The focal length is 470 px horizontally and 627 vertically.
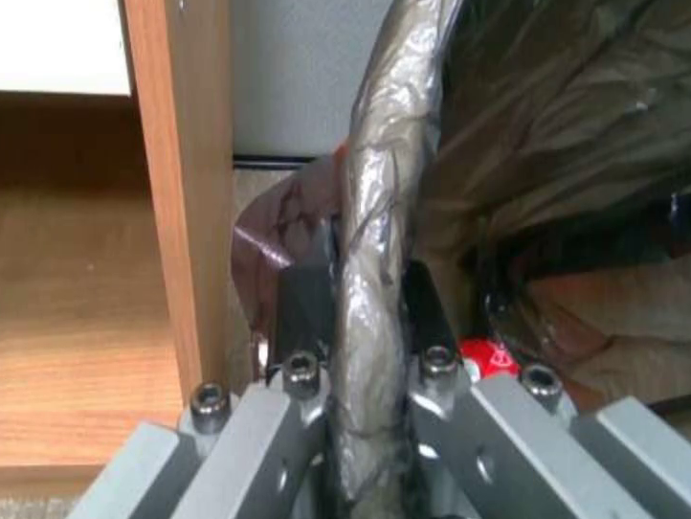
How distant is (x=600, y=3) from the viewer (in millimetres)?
142

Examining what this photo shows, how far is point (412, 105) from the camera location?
10.5 cm

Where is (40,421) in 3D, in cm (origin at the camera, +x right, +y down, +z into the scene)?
(-19.9, 8.0, 29.5)

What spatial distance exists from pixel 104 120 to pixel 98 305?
0.185 m

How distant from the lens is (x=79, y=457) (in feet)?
0.946

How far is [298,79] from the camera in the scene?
0.486 m

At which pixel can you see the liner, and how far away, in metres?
(380, 204), 0.104 metres

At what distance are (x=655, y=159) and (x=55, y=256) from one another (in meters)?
0.394

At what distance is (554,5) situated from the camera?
0.445 ft

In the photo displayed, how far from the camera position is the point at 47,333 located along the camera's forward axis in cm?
32.7

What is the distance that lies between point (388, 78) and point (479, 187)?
0.091m

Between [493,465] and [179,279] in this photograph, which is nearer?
[493,465]

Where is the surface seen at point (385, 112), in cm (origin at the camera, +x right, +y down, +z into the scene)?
(0.9, -2.4, 10.5)

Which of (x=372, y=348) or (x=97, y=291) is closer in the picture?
(x=372, y=348)

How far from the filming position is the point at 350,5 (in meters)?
0.438

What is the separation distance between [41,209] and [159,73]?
0.315 metres

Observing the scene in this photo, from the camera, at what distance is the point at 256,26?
1.452ft

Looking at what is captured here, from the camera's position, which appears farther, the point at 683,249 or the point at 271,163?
the point at 271,163
